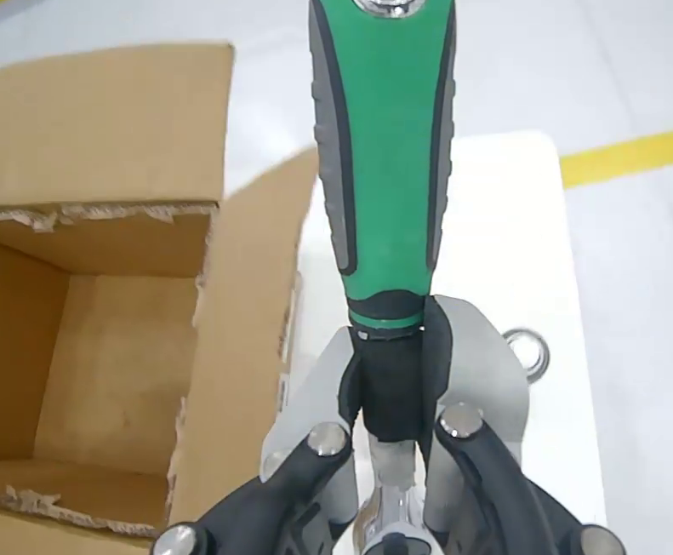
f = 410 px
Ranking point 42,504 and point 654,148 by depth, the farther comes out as point 654,148.
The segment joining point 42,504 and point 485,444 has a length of 373 mm.
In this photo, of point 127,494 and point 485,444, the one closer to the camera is point 485,444.
